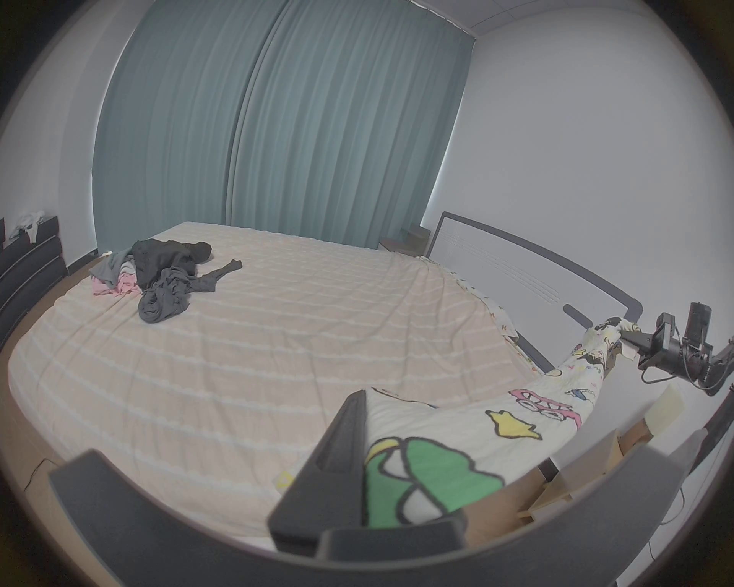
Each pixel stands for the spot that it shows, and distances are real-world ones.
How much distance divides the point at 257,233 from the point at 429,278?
111.0cm

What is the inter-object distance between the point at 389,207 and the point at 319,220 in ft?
2.158

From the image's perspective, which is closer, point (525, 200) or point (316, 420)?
point (316, 420)

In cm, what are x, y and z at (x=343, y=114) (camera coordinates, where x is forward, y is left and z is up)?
(118.7, 17.4, 136.8)

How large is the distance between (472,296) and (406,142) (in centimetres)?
144.3

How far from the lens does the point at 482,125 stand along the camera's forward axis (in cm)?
109.3

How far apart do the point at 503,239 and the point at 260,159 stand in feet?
5.736

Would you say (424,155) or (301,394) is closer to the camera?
(301,394)

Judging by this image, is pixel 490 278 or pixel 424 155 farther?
pixel 424 155

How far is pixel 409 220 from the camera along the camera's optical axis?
1.862 metres

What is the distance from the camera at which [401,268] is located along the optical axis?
3.811 feet

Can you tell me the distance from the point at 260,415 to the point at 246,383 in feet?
0.254

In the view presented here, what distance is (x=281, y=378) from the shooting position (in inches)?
15.12

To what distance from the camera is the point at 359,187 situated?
5.062 ft

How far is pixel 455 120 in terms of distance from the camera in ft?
4.480

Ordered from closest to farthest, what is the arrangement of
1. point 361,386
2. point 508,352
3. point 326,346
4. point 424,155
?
1. point 361,386
2. point 326,346
3. point 508,352
4. point 424,155

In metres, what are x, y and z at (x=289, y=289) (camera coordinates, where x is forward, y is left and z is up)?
(0.706, 0.286, 0.017)

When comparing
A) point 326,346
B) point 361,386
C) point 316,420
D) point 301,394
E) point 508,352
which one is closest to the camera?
point 316,420

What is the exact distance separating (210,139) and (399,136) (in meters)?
1.515

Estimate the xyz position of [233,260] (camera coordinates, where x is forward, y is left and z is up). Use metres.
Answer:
(0.740, 0.568, 0.141)

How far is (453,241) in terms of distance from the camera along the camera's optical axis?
137.4 centimetres

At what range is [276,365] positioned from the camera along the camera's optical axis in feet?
1.337

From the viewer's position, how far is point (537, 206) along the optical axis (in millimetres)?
773
